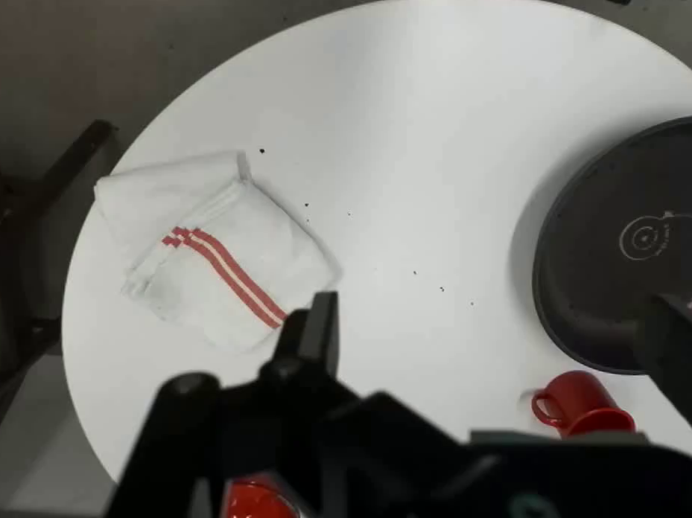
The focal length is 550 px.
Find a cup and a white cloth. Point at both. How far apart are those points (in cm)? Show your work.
Cup: at (573, 405), depth ≈ 68.9 cm
White cloth: at (232, 267), depth ≈ 57.9 cm
Difference across the image ≈ 43.7 cm
Depth difference = 68.9 - 57.9 = 11.0 cm
Distance = sqrt(difference across the image^2 + depth difference^2) = sqrt(43.7^2 + 11.0^2) = 45.1 cm
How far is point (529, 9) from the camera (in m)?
0.525
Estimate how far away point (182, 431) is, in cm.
9.4
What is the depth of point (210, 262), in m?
0.573
